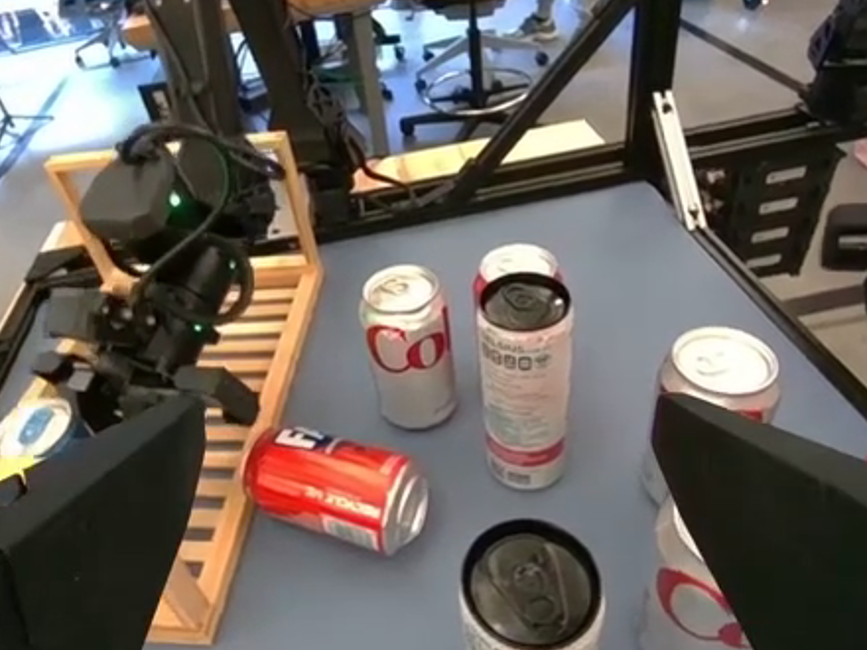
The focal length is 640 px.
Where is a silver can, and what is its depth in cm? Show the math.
Location: (525, 302)
Edge pixels: (481, 381), (568, 381)
Apparent span = 568 - 481 = 87 px
Actual span ≈ 5.3 cm
Depth = focal length · actual span / apparent span = 640 · 5.3 / 87 = 39.0 cm
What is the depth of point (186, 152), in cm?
41.8
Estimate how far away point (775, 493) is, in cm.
7.9
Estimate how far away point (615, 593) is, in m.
0.383
